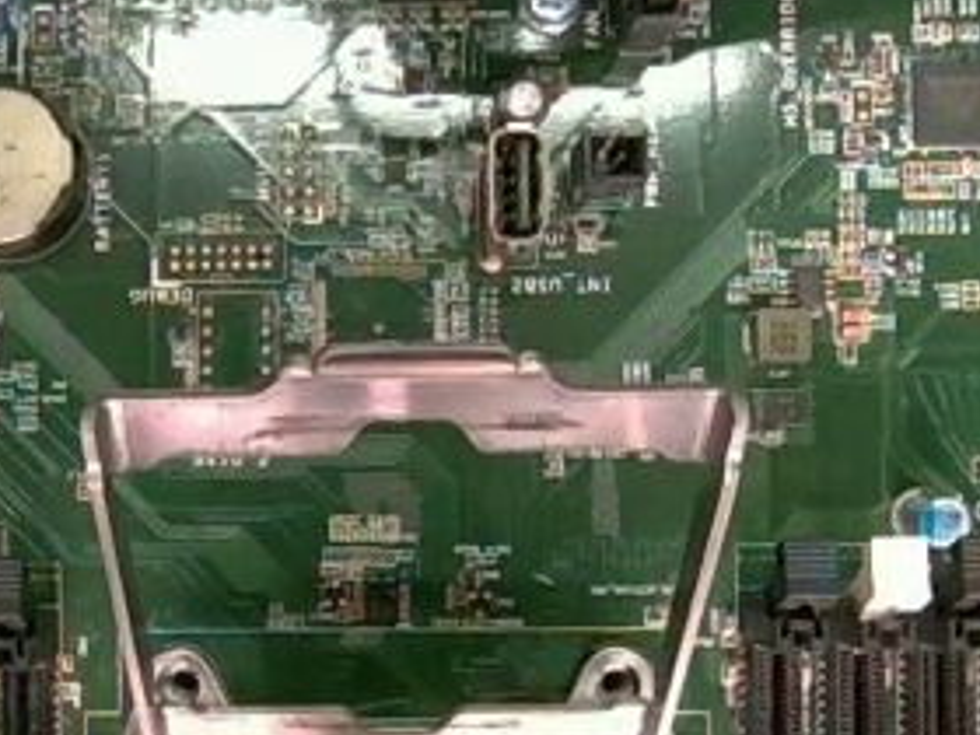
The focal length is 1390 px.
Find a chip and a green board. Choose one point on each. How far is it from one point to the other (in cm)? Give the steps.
Chip: at (953, 85), depth ≈ 17.7 cm
Green board: at (859, 232), depth ≈ 17.7 cm
Offset across the image ≈ 2.3 cm
Depth offset = 17.7 − 17.7 = 0.0 cm
Distance = √(offset across the image² + depth offset²) = √(2.3² + 0.0²) = 2.3 cm
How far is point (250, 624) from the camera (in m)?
0.179
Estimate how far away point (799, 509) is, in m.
0.177
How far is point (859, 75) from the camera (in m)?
0.178
